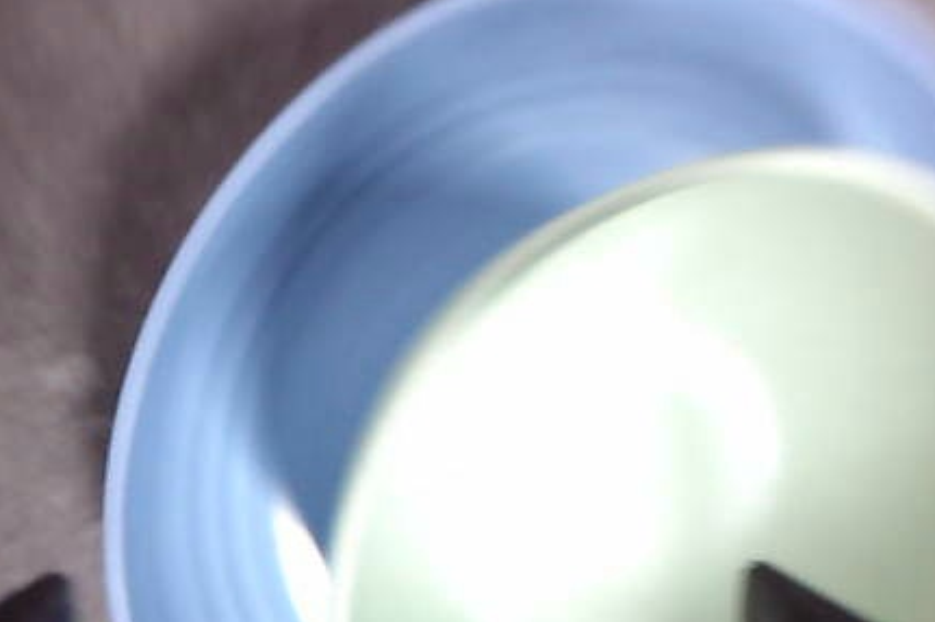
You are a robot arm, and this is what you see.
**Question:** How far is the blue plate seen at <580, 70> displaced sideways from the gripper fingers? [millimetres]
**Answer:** 30 to the right

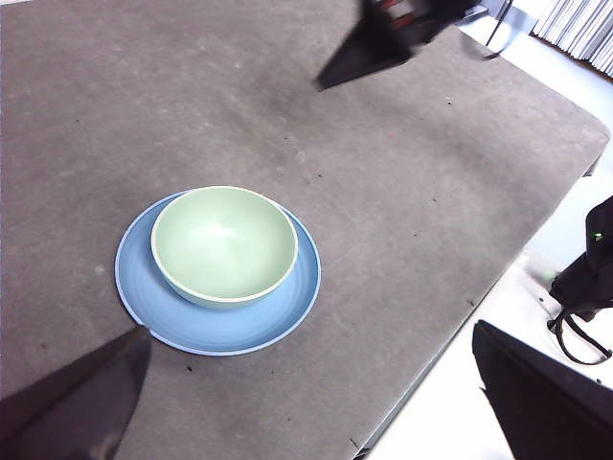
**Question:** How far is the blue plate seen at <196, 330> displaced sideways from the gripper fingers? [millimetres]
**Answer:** 111 to the left

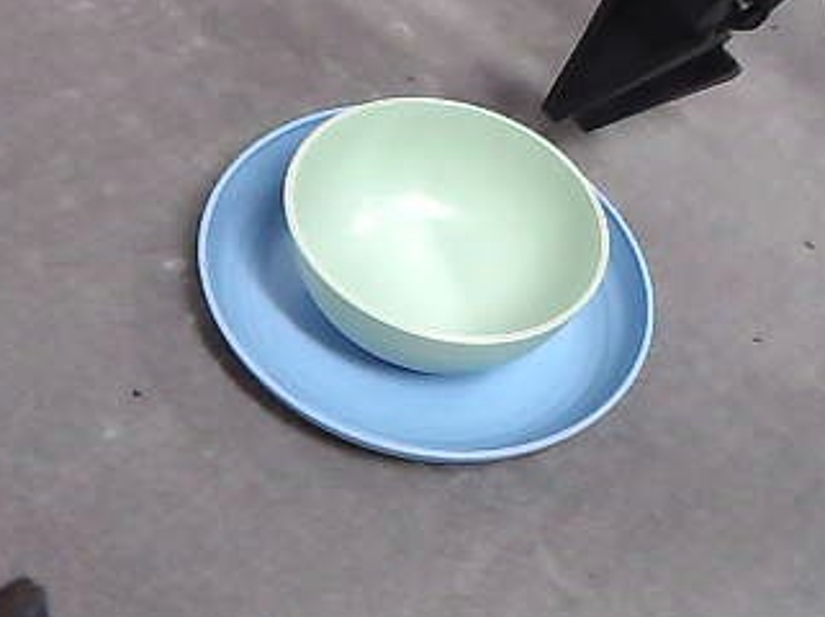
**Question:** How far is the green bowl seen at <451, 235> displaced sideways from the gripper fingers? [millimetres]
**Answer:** 16 to the left

